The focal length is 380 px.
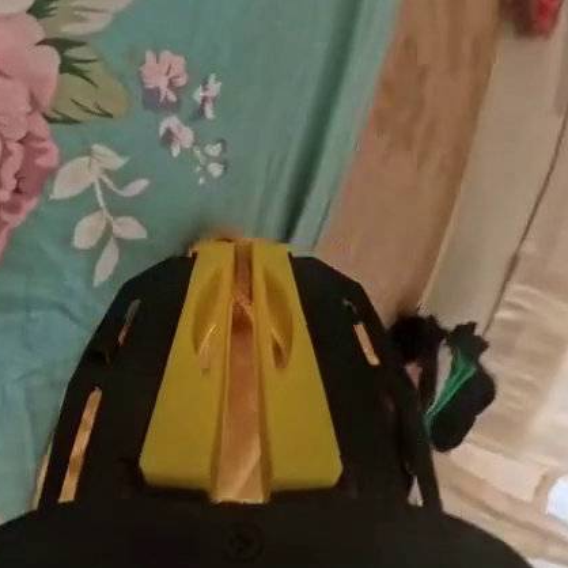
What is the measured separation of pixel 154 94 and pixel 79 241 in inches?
2.22

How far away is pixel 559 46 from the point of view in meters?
0.856

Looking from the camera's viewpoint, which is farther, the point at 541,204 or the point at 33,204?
the point at 541,204

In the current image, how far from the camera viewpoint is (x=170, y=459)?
0.213ft

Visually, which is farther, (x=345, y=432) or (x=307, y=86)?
(x=307, y=86)

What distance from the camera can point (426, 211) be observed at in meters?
0.654

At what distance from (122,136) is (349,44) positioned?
0.568 feet

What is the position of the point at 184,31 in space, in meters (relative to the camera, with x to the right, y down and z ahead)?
(-0.034, -0.088, 0.112)

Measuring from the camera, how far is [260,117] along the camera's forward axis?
171 mm

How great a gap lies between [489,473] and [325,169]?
52.64 inches

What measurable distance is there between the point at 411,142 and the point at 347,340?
1.369 ft

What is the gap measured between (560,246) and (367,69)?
1.047m

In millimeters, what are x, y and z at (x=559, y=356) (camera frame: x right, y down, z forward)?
(850, 237, 1007)

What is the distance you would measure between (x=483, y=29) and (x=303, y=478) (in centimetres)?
87.6

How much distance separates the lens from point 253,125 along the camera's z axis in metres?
0.169

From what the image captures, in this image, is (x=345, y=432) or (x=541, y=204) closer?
(x=345, y=432)

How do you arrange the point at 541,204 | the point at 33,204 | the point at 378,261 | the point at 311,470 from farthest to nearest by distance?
the point at 541,204
the point at 378,261
the point at 33,204
the point at 311,470

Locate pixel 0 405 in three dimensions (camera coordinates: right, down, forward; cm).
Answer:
(-9.7, 4.5, 10.6)

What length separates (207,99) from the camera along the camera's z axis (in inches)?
5.41

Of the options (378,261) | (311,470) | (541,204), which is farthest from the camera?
(541,204)

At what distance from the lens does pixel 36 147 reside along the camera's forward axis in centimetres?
8.8

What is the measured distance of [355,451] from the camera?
6.9cm

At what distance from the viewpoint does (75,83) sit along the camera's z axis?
3.51 inches
